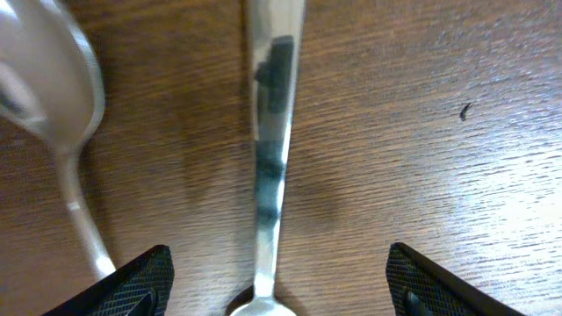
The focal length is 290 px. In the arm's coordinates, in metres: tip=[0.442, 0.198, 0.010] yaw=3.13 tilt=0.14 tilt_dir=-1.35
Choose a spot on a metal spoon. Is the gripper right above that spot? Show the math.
Metal spoon: pixel (51, 86)
Going straight down, the gripper lands at: (281, 229)
Error right in the picture ≈ -0.078 m
Error up in the picture ≈ 0.055 m
Picture right, in the arm's axes = (cos(yaw), sin(yaw)) = (cos(3.13), sin(3.13)) = (-1.000, 0.012)
Picture up, in the arm's axes = (-sin(yaw), cos(yaw)) = (-0.012, -1.000)
Move = error right × picture right + error up × picture up = -0.078 × (-1.000, 0.012) + 0.055 × (-0.012, -1.000) = (0.077, -0.056) m
Target = tip + move = (0.442, 0.198) + (0.077, -0.056) = (0.519, 0.142) m
Distance to move = √(0.077² + (-0.056)²) = 0.095 m
Lined up (within 0.02 m)? 0.095 ≥ 0.02, so no
